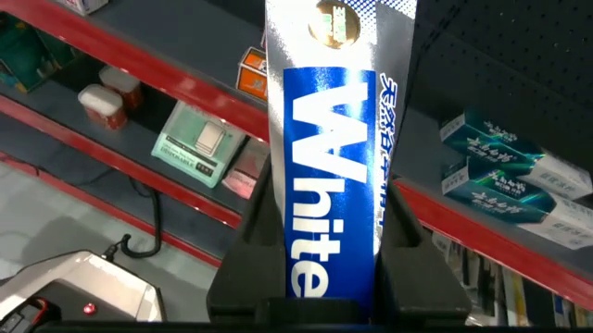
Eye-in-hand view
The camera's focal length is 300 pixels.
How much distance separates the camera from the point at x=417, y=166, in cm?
About 41.6 cm.
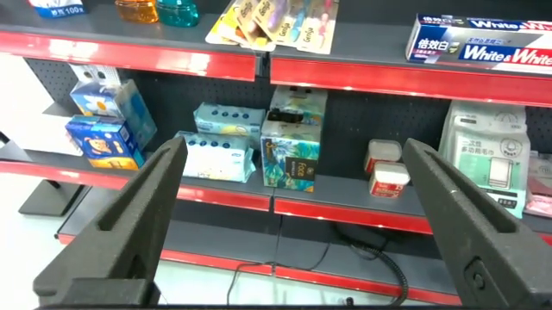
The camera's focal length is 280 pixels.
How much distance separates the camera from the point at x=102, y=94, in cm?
About 70.0 cm.
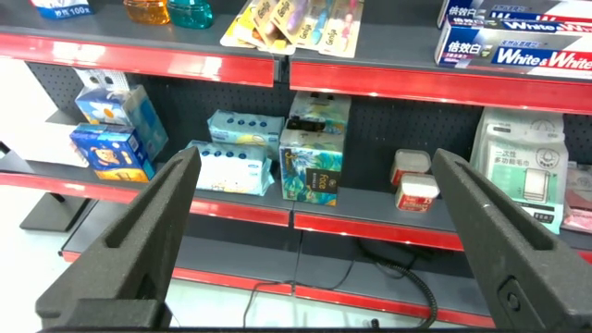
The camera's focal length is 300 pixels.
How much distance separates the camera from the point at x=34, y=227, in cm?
About 119.7 cm.
